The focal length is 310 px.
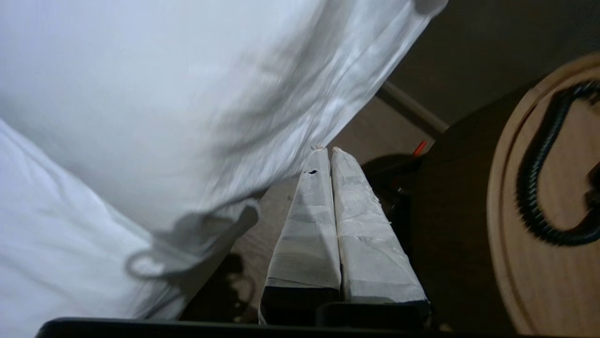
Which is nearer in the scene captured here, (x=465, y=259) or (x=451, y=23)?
(x=465, y=259)

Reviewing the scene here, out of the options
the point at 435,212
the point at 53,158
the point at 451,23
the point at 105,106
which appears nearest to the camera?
the point at 105,106

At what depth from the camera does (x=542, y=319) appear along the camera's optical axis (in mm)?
285

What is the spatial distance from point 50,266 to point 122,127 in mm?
141

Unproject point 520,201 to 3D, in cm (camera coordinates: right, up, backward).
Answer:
(21.0, -2.8, -29.1)

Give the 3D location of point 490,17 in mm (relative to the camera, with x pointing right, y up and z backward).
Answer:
(336, 277, -541)

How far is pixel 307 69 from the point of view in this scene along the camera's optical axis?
0.24 metres

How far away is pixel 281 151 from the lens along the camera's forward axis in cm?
27.1

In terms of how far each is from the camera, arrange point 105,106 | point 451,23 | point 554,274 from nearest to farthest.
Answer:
point 105,106, point 554,274, point 451,23

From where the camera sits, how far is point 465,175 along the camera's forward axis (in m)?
0.33

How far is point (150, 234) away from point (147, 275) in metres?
0.04

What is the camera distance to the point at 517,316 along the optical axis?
0.27m

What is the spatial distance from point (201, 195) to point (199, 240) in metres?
0.05

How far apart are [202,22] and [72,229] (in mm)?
191

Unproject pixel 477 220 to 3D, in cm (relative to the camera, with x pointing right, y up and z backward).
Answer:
(17.1, -4.7, -29.6)

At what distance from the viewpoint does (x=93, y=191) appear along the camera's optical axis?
241 mm

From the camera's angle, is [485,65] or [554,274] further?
[485,65]

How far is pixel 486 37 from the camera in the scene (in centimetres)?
57.9

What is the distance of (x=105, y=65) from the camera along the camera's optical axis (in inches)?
7.27

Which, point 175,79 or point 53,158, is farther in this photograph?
point 53,158

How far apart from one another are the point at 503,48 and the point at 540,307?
492 millimetres

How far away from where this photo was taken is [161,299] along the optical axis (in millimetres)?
290

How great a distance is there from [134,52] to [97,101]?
0.04 m
